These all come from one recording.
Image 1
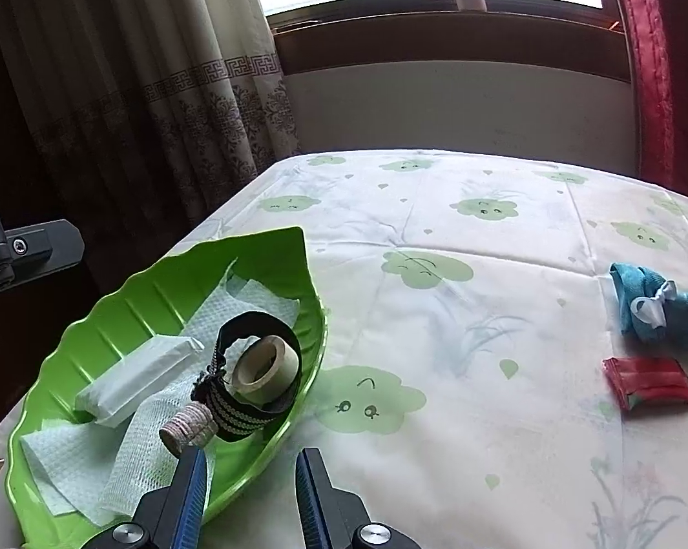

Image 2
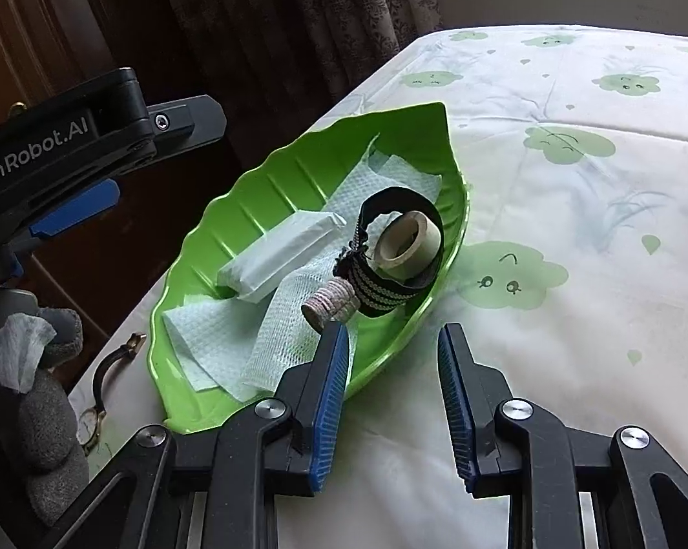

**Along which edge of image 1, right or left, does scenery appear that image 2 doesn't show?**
Right

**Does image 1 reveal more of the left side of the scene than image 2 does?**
No

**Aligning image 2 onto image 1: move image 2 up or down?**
Down

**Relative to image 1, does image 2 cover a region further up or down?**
Down

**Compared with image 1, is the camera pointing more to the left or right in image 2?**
Left

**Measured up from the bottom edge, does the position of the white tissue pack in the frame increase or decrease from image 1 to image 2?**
Increase

